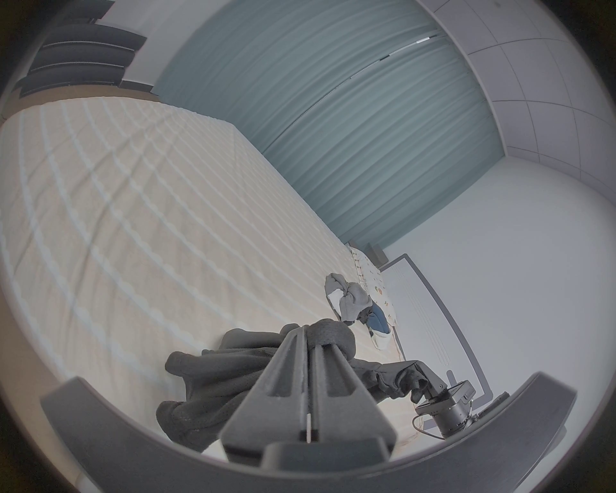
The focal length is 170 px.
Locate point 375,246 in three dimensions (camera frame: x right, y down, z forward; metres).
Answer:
(0.823, 0.000, 1.941)

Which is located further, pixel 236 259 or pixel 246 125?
pixel 246 125

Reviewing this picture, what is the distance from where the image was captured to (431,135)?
1241mm

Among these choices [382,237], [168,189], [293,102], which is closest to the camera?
[168,189]

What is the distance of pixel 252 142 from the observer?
136.3 cm

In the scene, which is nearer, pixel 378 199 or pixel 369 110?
pixel 369 110

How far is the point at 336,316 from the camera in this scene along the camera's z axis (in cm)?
60.8

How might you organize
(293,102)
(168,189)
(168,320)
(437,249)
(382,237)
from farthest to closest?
(382,237) > (437,249) > (293,102) > (168,189) > (168,320)

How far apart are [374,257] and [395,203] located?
2.106 ft

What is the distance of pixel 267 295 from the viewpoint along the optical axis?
395mm

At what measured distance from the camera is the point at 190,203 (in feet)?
1.15

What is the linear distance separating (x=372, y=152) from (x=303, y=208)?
91.5cm

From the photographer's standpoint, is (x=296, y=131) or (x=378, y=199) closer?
(x=296, y=131)

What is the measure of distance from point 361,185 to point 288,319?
4.996 feet

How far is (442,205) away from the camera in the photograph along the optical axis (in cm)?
162.3

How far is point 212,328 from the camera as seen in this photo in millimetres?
240

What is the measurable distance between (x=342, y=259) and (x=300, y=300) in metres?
0.72

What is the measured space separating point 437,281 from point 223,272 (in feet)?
5.06

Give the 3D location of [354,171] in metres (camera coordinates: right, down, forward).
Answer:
(0.448, -0.725, 1.492)

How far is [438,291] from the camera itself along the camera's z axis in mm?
1102

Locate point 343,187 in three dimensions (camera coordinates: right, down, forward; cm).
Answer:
(35.9, -58.0, 158.1)

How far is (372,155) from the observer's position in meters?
1.40

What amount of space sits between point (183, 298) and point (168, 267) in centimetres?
6.0
